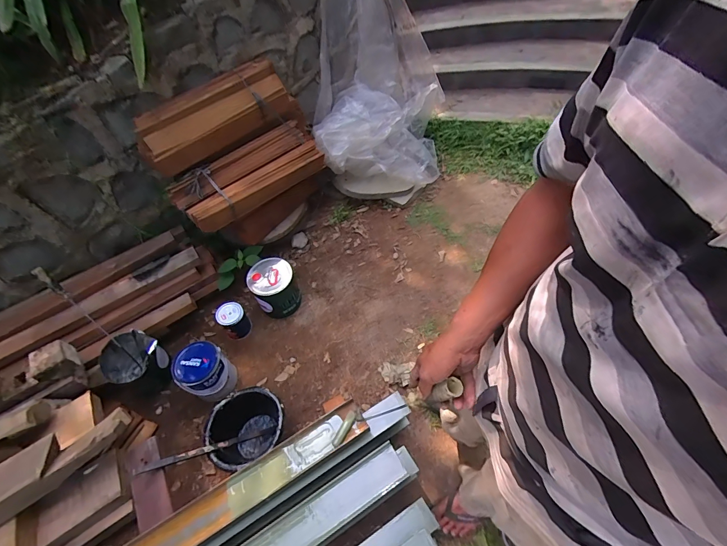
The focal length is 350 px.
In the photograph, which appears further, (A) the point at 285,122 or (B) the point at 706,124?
(A) the point at 285,122

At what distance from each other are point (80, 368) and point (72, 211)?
637 millimetres

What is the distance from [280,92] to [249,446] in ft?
4.686

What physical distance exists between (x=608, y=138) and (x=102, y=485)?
4.649 ft

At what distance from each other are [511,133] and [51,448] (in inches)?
98.18

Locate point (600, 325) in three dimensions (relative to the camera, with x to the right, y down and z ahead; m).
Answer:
(0.165, 0.036, 0.244)

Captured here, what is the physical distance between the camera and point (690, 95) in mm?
177

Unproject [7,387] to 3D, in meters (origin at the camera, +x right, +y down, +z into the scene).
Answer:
(-1.158, 0.372, 1.144)

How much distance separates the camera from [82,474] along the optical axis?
103.9 centimetres

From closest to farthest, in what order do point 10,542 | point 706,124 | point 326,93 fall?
point 706,124 → point 10,542 → point 326,93

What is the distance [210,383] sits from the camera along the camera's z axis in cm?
124.7

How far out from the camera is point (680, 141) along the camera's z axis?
175mm

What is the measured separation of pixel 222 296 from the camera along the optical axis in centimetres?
157.1

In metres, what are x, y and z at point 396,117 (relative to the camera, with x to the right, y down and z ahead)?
(0.172, -0.802, 1.820)

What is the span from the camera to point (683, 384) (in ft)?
0.596

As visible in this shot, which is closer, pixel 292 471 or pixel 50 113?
pixel 292 471

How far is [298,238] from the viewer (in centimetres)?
175.5

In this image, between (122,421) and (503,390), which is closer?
(503,390)

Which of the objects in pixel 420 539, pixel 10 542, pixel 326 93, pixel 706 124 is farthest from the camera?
pixel 326 93

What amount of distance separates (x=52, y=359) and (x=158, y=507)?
1.972 feet

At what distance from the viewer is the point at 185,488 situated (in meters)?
1.185

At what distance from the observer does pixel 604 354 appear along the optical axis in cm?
24.4

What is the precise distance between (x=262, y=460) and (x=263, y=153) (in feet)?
3.786
